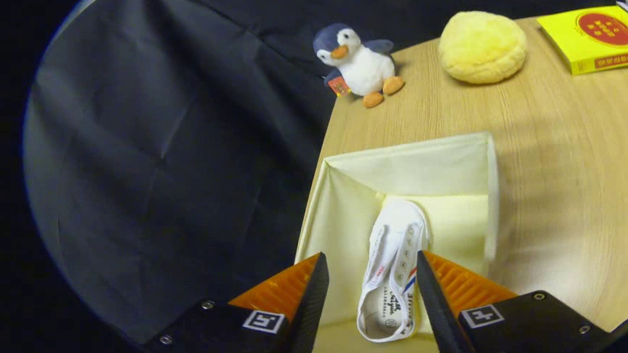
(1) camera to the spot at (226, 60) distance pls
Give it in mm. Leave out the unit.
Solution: 751
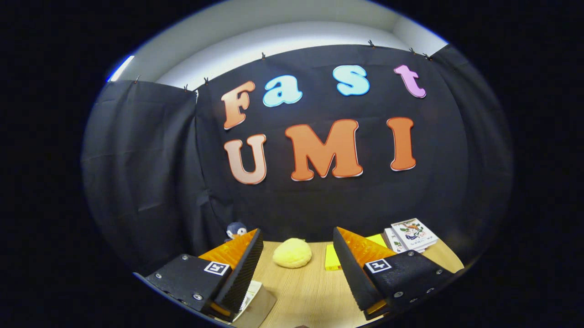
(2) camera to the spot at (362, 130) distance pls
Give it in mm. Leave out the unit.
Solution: 643
